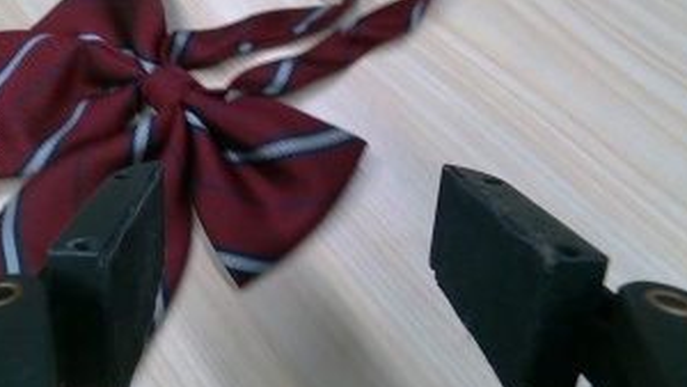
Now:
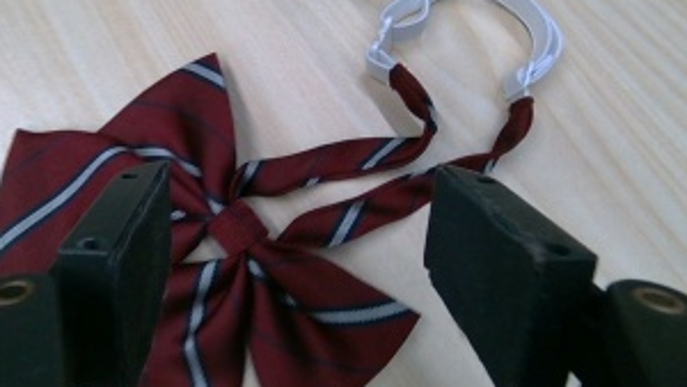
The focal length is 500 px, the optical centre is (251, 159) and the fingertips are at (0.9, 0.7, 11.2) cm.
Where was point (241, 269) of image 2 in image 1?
[179, 120]
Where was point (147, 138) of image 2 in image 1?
[76, 28]
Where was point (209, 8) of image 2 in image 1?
out of view
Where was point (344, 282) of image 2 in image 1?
[286, 116]
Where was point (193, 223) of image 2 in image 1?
[126, 86]
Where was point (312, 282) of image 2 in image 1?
[254, 121]
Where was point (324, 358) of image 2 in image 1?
[273, 202]
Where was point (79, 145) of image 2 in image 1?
[7, 42]
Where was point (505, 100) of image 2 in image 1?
out of view
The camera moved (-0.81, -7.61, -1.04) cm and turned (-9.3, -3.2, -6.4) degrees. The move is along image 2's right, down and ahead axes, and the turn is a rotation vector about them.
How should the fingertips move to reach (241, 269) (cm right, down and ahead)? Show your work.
Match in image 1: (179, 120)
Lens distortion: small
With the camera's turn undone = (179, 120) rotated by (9.3, 3.2, 6.4) degrees = (215, 31)
Parallax in y = 31 − 269 = -238 px
Pixels from centre = 31 − 159 = -128 px
Depth = (focal length × move down − pixels from centre × move ahead) / parallax = (500 × (-7.61) − (-128) × (-1.04)) / (-238) = (-3805 − 133.12) / (-238) = -3938.12 / (-238) = 16.5 cm
Right of the camera = (x − centre x) × depth / focal length = (241 − 251) × 16.5 / 500 = -0.3 cm
Down from the camera = (y − centre y) × depth / focal length = (269 − 159) × 16.5 / 500 = 3.6 cm
Offset = (right, down, depth) − fingertips = (-0.3, 3.6, 16.5) − (0.9, 0.7, 11.2) = (-1.2, 2.9, 5.3) cm
Between the fingers? no
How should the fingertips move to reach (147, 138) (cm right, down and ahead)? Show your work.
Match in image 1: (76, 28)
Lens distortion: small
With the camera's turn undone = (76, 28) rotated by (9.3, 3.2, 6.4) degrees = (118, -79)
Parallax in y = -79 − 138 = -217 px
Pixels from centre = -79 − 159 = -238 px
Depth = (focal length × move down − pixels from centre × move ahead) / parallax = (500 × (-7.61) − (-238) × (-1.04)) / (-217) = (-3805 − 247.52) / (-217) = -4052.52 / (-217) = 18.7 cm
Right of the camera = (x − centre x) × depth / focal length = (147 − 251) × 18.7 / 500 = -3.9 cm
Down from the camera = (y − centre y) × depth / focal length = (138 − 159) × 18.7 / 500 = -0.8 cm
Offset = (right, down, depth) − fingertips = (-3.9, -0.8, 18.7) − (0.9, 0.7, 11.2) = (-4.8, -1.5, 7.5) cm
Between the fingers? no
